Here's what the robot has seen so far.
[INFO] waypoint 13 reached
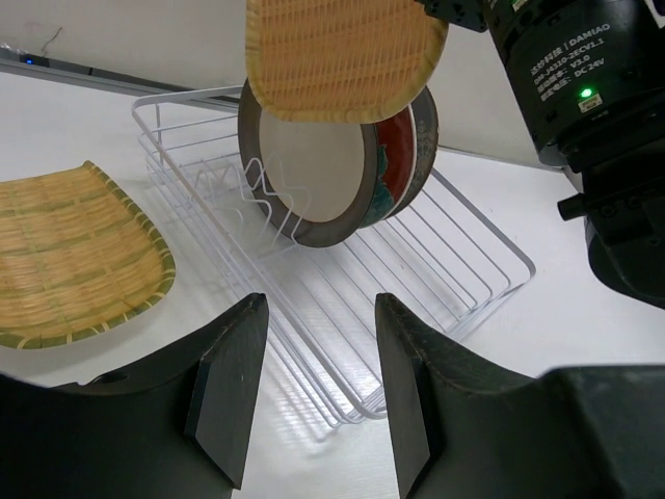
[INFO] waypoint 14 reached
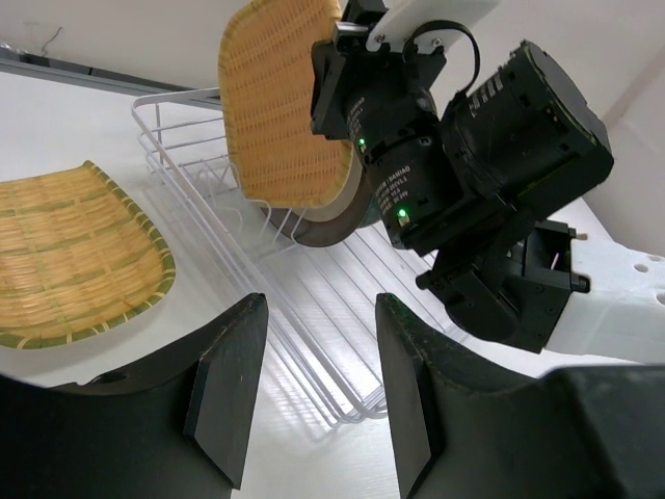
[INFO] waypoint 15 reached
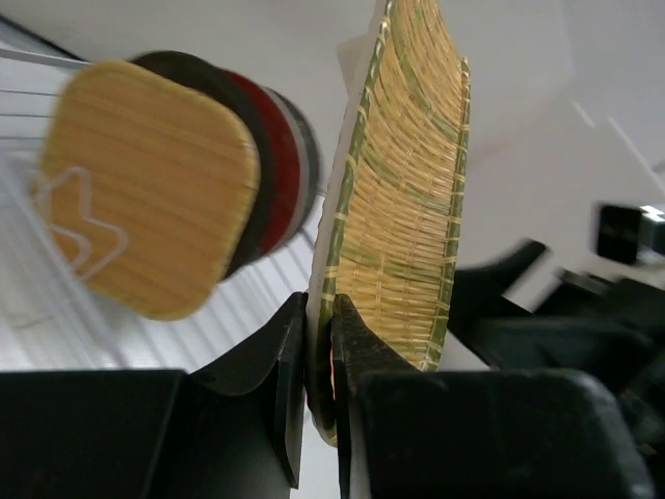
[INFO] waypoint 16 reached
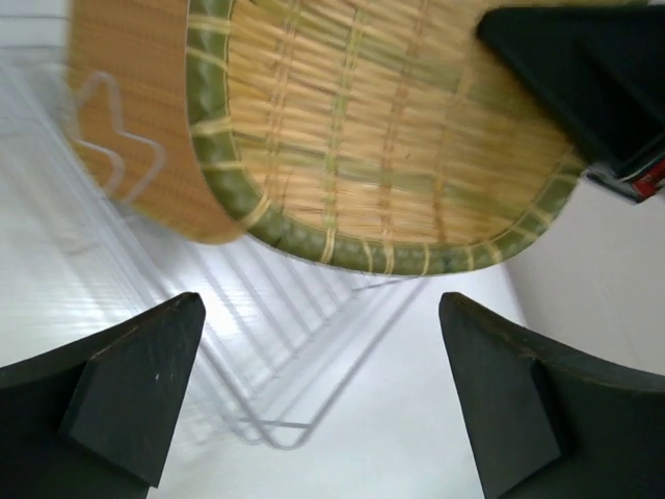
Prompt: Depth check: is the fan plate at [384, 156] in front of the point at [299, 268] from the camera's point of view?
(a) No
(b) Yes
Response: b

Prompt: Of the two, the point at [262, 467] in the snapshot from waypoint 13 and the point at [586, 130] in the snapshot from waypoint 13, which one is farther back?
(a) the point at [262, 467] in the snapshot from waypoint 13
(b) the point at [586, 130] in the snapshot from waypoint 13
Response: a

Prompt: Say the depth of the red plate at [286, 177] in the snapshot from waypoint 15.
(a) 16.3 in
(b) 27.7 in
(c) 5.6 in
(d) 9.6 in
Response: a

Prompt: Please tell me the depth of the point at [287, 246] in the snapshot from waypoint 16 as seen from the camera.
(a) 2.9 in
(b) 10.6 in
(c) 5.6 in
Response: c

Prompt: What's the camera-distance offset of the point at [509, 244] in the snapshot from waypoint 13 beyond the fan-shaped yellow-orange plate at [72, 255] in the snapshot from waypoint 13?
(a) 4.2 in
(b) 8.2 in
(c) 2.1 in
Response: a

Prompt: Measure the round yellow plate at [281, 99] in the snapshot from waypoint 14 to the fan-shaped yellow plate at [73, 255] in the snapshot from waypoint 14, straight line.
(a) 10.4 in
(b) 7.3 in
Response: a

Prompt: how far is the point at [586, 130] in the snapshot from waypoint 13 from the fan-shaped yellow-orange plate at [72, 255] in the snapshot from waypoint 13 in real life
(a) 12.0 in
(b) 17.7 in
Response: b

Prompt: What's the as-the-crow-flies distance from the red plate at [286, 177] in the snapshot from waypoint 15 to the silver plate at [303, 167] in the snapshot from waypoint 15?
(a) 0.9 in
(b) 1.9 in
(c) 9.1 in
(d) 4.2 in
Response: a

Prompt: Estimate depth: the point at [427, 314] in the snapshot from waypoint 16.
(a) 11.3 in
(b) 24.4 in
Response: b

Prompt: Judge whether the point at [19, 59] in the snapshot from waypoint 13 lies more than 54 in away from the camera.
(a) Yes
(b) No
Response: b

